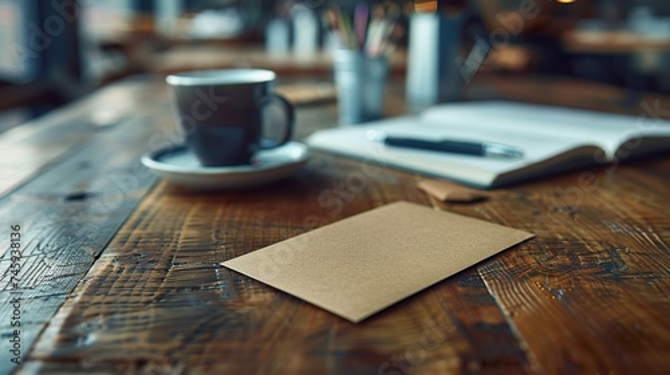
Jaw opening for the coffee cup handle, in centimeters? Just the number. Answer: 2.6
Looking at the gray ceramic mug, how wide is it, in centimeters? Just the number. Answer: 9.8
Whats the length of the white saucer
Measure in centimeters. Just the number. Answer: 12.5
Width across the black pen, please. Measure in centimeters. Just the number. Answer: 1.0
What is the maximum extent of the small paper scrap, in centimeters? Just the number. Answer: 5.5
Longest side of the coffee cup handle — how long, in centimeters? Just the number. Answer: 4.3
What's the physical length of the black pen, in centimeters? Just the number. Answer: 13.4
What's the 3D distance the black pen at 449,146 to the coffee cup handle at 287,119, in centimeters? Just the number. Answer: 14.5
